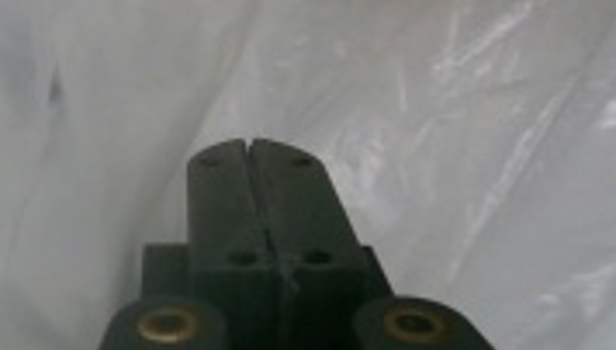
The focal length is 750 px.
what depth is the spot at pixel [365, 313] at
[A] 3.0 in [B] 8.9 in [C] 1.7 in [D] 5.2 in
A
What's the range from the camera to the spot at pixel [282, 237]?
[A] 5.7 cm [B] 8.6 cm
B
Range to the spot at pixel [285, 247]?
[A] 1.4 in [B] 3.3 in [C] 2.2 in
B
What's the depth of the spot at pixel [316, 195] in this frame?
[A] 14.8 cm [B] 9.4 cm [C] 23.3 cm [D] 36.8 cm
B
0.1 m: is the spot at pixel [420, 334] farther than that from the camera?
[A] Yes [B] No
B
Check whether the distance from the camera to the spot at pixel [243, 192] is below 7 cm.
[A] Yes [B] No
B
